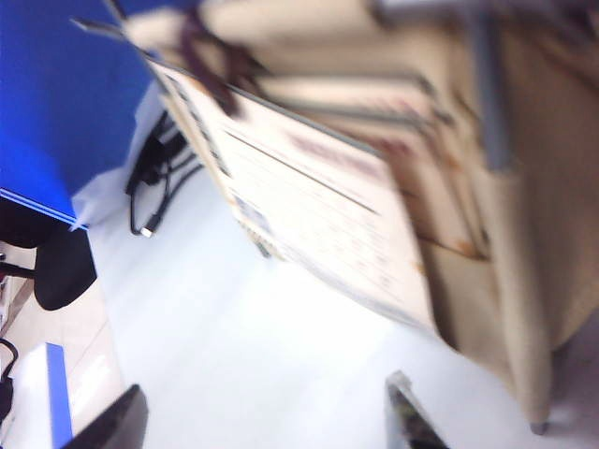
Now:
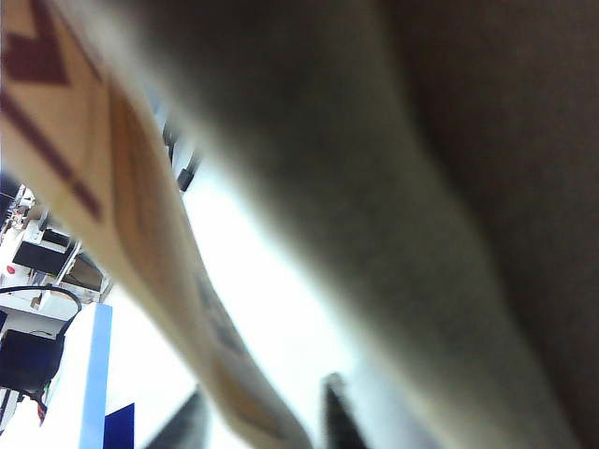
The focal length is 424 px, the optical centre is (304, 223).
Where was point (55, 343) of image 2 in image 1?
[4, 386]
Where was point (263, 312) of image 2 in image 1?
[258, 315]
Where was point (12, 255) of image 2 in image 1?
out of view
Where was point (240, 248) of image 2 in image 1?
[226, 273]
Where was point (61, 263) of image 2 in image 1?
out of view
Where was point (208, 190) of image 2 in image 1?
[181, 231]
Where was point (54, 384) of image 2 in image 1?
[8, 426]
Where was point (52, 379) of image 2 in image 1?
[3, 421]
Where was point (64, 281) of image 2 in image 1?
out of view
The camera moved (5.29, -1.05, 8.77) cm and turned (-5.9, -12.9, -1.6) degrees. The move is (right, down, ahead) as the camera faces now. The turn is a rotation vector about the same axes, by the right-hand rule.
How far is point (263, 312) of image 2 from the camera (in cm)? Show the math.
Same point in image 1: (258, 315)
Lens distortion: small
Corrected for the turn = (258, 315) rotated by (5.9, 12.9, 1.6) degrees = (352, 270)
Parallax in x = 352 − 263 = 89 px
Pixels from centre = 352 − 304 = 48 px
Depth = (focal length × move right − pixels from centre × move ahead) / parallax = (424 × 5.29 − 48 × 8.77) / 89 = (2242.96 − 420.96) / 89 = 1822 / 89 = 20.5 cm
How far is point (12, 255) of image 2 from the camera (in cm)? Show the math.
Same point in image 1: out of view, so can't triangulate
Depth by eye ≈ 310.0 cm
